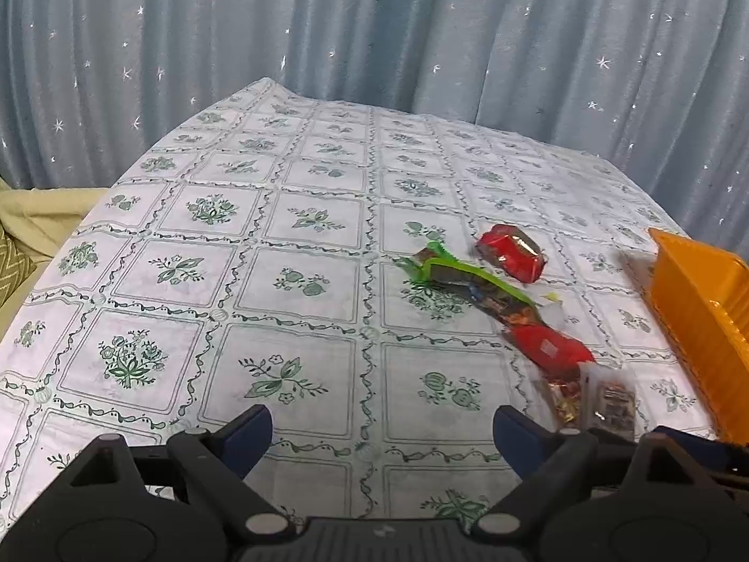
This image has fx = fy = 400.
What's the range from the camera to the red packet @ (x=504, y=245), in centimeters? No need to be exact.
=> ~33 cm
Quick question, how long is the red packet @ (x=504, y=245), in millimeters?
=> ~61 mm
